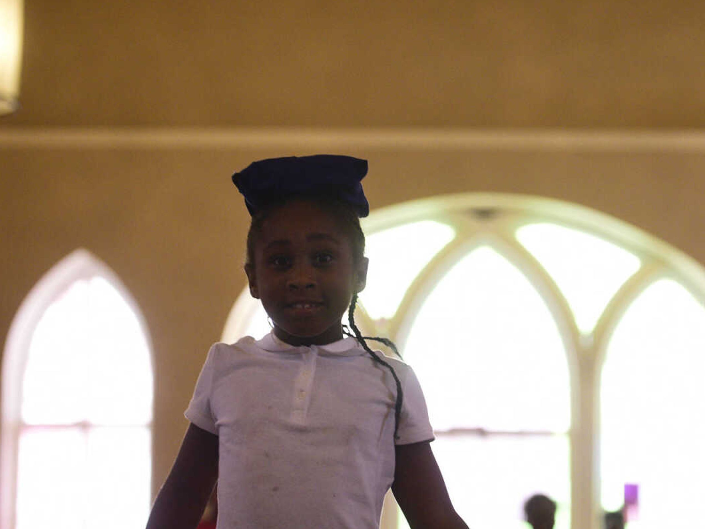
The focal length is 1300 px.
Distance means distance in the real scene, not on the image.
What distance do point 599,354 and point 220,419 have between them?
20.2 feet

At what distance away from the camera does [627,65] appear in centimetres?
754

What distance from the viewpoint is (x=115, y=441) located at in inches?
305

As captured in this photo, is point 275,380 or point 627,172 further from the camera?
point 627,172

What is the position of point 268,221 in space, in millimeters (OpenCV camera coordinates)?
(-107, -55, 1673)

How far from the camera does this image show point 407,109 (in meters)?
7.55

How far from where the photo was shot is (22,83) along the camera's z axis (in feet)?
25.3

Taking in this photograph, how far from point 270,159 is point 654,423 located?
20.6 ft

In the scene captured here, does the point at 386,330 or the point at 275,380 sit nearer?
the point at 275,380

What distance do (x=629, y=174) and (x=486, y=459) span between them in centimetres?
186

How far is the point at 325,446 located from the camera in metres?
1.61

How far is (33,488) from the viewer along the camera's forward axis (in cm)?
781

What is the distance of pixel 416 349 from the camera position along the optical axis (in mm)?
7833

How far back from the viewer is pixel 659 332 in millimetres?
7741

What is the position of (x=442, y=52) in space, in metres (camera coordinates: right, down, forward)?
(0.52, -1.24, 7.59)

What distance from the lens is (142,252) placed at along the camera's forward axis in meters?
7.58

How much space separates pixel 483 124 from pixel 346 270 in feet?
19.6

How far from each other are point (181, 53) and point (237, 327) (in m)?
1.64

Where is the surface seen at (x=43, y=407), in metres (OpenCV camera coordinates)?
(-1.85, 0.86, 7.85)

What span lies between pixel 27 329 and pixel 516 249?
117 inches

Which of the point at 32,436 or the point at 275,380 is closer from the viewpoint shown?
the point at 275,380
